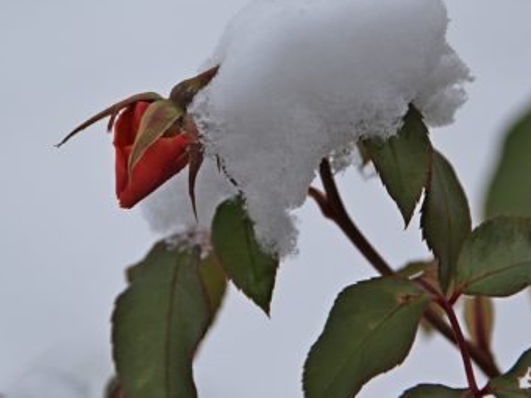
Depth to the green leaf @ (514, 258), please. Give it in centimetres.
Roughly 47.8 centimetres.
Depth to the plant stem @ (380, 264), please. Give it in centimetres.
Roughly 51.1 centimetres.
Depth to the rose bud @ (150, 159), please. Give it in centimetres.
Roughly 44.1 centimetres.
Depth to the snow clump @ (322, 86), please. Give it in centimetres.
Roughly 45.6 centimetres.
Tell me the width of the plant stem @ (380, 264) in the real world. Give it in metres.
0.004 metres wide.
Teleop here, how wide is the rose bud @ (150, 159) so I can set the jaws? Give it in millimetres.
17 millimetres, roughly.
